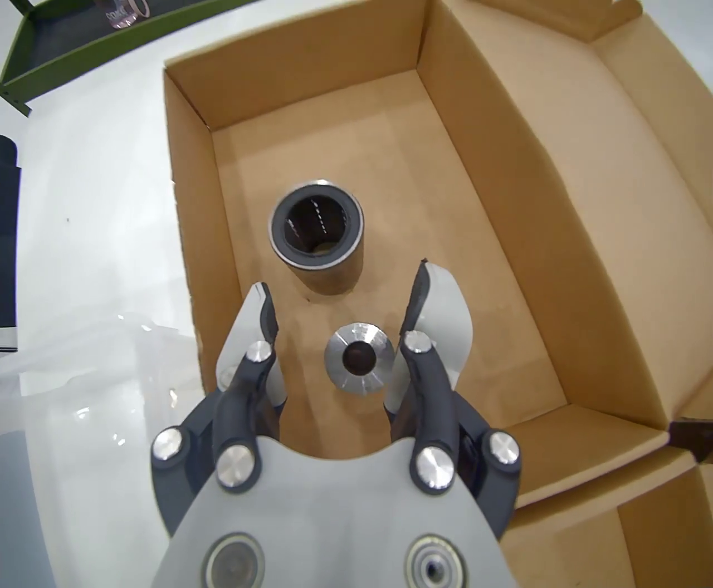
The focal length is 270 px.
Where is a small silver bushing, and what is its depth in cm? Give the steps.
Pixel: (360, 358)
Edge pixels: (351, 393), (366, 323)
Span in the image = √((366 − 351)² + (393 − 323)²) = 72 px
Real span ≈ 3.7 cm
Distance from the camera = focal length × real span / span in the image = 270 × 3.7 / 72 = 13.9 cm
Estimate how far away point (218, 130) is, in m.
0.241
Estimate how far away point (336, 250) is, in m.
0.133
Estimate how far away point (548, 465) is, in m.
0.117
